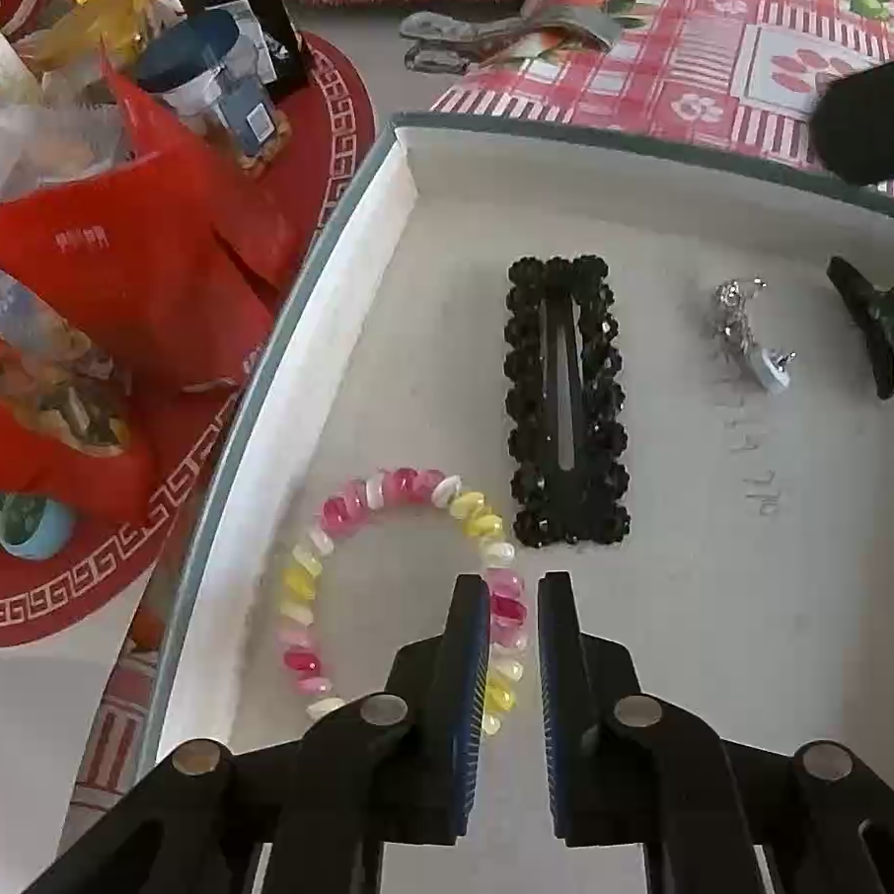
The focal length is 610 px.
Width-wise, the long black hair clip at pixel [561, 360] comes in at three centimetres.
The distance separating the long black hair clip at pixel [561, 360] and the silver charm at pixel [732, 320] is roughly five centimetres.
